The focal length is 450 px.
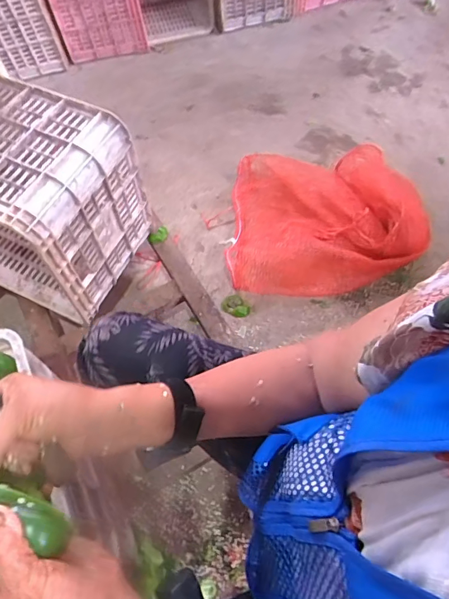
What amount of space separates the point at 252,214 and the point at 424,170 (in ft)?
1.346

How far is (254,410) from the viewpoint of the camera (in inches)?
17.11

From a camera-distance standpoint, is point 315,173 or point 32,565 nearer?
point 32,565

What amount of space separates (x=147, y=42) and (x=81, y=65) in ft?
0.694

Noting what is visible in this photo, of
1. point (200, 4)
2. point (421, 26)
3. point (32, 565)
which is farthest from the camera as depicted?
point (200, 4)

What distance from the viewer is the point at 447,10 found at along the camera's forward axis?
1.098 m

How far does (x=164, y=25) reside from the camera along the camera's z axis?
4.174 ft

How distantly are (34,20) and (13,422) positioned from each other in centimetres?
124.7

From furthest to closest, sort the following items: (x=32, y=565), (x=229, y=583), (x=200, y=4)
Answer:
(x=200, y=4) > (x=229, y=583) > (x=32, y=565)

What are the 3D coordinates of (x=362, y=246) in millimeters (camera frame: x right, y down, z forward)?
(299, -115, 970)

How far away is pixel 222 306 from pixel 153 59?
0.759m

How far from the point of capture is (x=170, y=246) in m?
1.020

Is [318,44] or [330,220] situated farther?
[318,44]

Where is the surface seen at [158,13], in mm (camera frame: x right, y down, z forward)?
(-189, -814, 1275)

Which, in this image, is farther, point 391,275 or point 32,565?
point 391,275

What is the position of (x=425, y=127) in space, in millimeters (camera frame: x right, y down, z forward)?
(488, -419, 1086)

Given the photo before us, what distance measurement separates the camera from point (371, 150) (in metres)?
1.041

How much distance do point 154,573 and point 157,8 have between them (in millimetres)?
1395

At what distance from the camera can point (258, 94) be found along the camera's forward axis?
121.0 cm

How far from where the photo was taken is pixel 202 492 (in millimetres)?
868

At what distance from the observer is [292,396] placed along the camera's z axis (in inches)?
17.70

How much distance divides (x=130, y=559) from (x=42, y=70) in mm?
1300

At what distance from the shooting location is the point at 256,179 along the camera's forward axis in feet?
3.670
